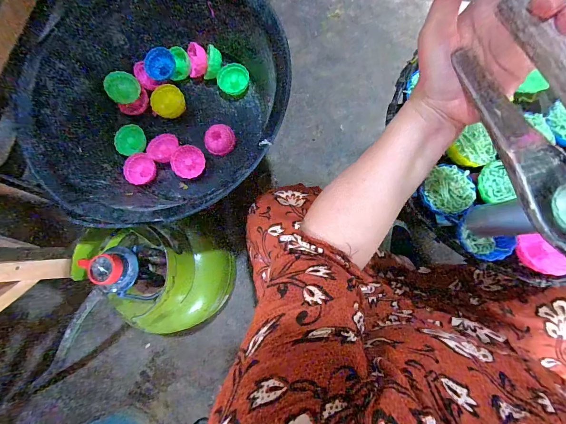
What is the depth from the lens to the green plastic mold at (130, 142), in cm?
58.8
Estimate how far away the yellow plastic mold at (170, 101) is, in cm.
59.3
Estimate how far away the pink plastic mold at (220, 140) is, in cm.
58.6
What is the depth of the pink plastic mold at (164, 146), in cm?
57.6
